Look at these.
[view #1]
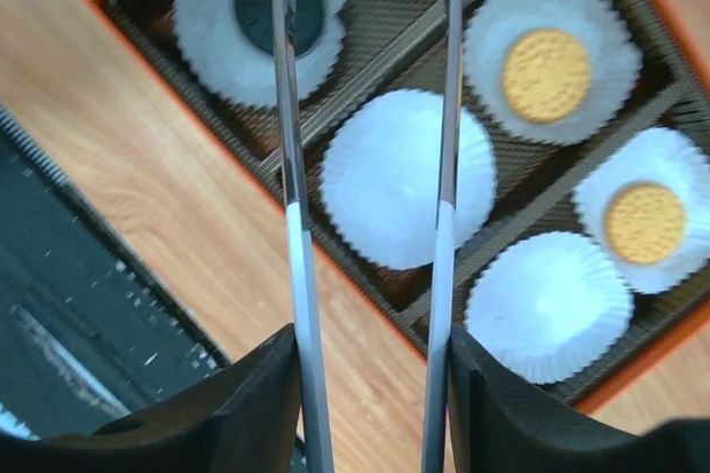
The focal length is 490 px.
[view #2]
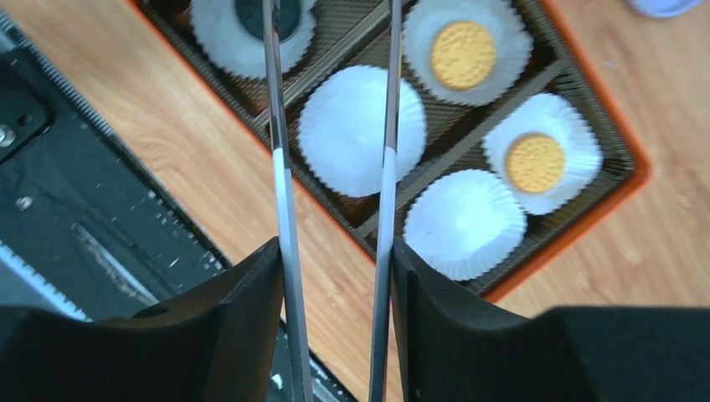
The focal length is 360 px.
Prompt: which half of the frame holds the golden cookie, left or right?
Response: right

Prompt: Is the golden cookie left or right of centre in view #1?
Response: right

